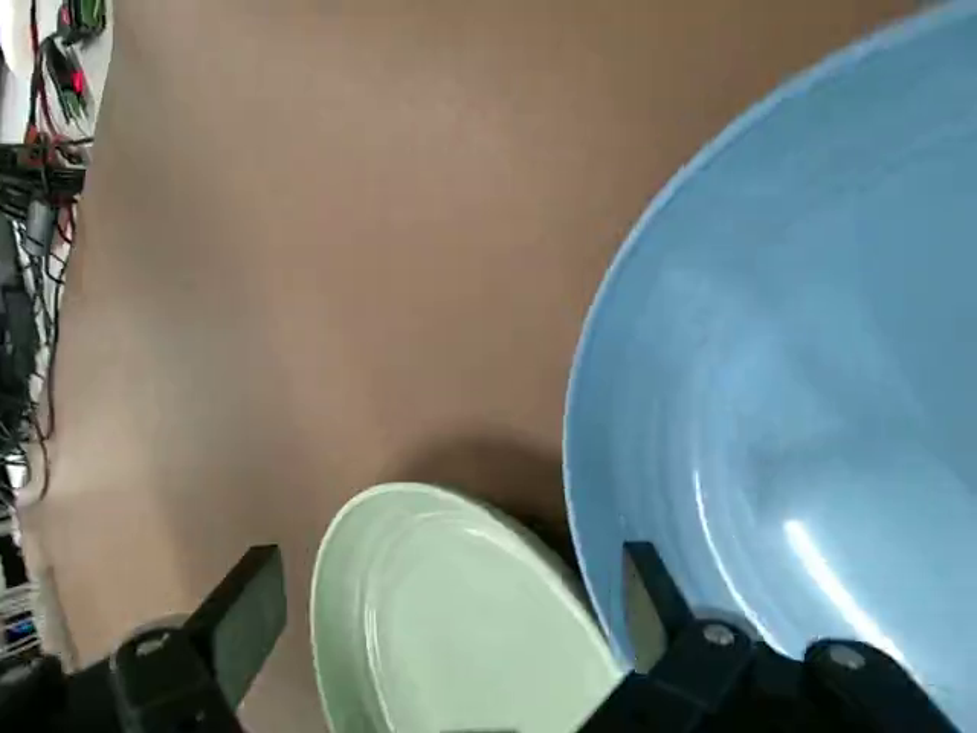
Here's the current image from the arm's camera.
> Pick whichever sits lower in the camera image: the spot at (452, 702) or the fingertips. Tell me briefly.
In the camera image, the spot at (452, 702) appears lower than the fingertips.
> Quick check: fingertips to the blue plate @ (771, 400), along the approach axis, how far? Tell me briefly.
About 0.012 m, forward only.
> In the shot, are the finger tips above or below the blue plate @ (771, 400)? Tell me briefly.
In the shot, the finger tips are below the blue plate @ (771, 400).
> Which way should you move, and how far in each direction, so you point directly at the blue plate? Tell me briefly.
0.086 m right and 0.045 m up in the tool frame.
